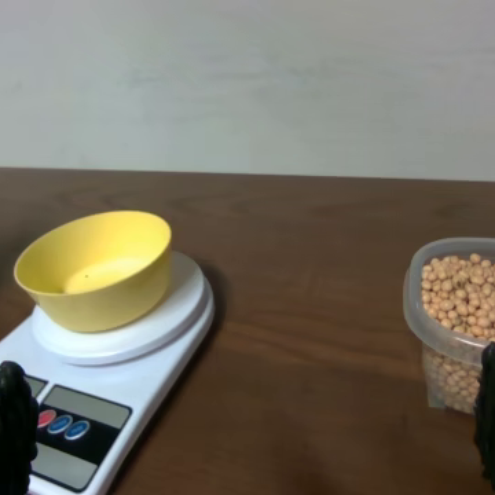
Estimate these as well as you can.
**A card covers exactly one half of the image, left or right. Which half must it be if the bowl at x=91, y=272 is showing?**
right

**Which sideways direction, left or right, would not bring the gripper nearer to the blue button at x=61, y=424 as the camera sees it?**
right

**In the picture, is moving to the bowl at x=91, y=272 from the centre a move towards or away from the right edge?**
away from

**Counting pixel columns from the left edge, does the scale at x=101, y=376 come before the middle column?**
yes

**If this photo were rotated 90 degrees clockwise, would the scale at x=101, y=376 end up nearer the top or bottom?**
top

